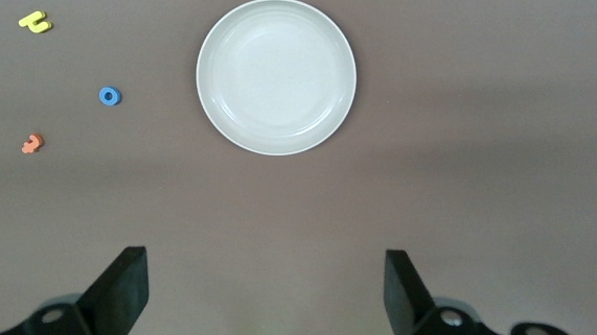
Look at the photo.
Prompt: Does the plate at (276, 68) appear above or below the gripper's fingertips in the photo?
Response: above

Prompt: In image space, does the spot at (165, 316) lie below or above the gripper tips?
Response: below

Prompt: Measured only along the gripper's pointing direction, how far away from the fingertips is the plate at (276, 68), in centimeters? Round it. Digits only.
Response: 36

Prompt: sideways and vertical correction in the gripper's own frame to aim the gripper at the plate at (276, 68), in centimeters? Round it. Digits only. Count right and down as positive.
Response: (-1, -7)

